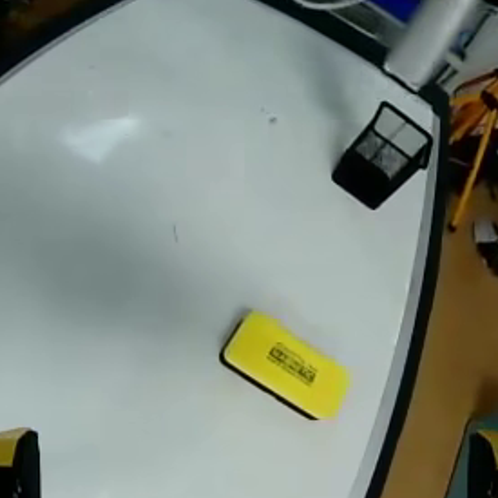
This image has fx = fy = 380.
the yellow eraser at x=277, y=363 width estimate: 2.1 inches
